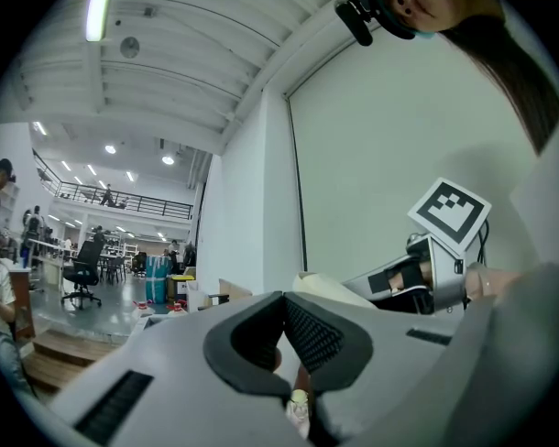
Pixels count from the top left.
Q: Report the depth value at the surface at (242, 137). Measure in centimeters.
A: 132.3
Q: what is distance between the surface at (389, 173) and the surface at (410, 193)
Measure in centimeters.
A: 11.3
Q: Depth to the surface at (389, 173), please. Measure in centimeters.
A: 42.1
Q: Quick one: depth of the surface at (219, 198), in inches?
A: 60.7
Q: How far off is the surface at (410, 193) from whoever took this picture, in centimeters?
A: 35.7
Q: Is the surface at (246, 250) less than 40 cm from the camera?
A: no
